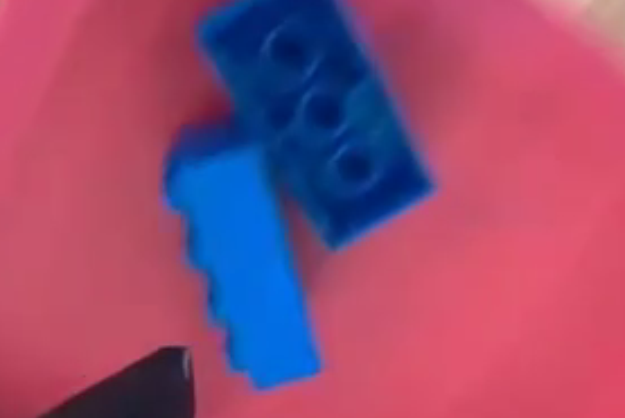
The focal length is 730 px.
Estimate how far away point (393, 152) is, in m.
0.178
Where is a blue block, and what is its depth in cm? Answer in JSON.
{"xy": [296, 68], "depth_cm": 16.5}
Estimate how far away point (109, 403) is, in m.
0.082
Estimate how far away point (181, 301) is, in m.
0.212
